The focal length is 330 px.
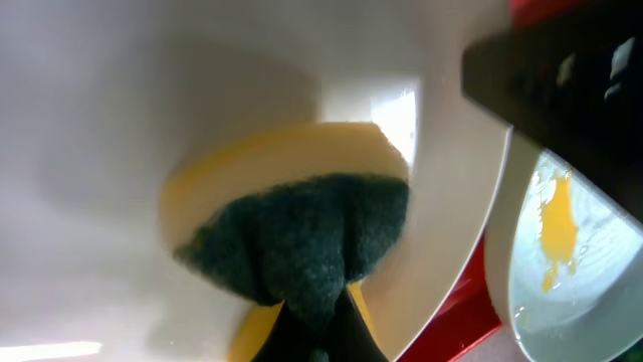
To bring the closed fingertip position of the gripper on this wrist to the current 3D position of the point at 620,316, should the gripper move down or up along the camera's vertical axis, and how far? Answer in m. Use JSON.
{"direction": "down", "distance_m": 0.050}

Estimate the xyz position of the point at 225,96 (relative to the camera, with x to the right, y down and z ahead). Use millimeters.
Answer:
(-23, -21, 78)

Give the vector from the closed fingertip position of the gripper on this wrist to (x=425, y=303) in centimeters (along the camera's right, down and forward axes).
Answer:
(4.3, 1.6, 3.8)

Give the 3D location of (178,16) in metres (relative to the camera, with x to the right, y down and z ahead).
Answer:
(-0.030, -0.035, 0.068)

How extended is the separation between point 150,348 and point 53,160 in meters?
0.061

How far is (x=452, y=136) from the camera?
0.382 ft

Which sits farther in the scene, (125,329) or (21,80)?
(125,329)

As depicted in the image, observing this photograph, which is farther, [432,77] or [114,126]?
[432,77]

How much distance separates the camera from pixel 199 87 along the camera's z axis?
0.074m

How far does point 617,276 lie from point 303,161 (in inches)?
9.36

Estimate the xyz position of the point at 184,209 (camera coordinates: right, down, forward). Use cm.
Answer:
(-3.5, 0.7, 8.2)

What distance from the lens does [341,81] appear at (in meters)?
0.092

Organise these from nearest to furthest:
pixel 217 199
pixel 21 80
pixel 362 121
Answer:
pixel 21 80 → pixel 217 199 → pixel 362 121

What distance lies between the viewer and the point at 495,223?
12.9 centimetres

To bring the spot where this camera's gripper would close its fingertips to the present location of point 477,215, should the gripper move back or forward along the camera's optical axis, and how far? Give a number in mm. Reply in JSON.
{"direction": "forward", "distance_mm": 30}

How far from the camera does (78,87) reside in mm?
63

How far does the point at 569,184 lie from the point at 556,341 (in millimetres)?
103

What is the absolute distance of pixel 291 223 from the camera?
7.8cm

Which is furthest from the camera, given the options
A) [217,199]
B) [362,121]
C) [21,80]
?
[362,121]

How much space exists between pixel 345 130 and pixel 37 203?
0.075 m

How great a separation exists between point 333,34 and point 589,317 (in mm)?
239

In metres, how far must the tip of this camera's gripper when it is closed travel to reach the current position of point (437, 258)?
0.057

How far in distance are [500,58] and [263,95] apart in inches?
2.42

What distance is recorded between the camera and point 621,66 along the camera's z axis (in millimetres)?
70

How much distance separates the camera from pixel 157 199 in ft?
0.262

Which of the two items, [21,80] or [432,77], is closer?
[21,80]

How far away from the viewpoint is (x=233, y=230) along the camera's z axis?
0.264ft
